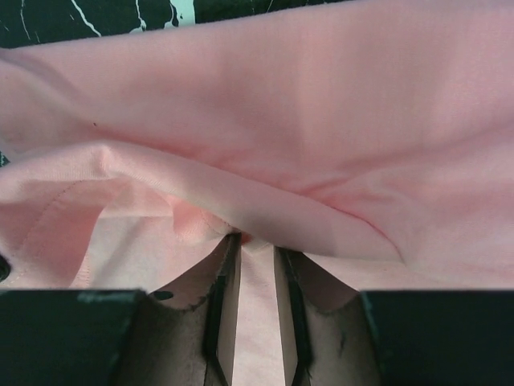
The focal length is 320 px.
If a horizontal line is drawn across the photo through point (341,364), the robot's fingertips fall above it.
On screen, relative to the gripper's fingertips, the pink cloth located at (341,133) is higher.
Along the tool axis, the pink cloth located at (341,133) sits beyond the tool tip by 1.9 cm.
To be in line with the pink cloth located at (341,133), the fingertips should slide 3.4 cm to the right.
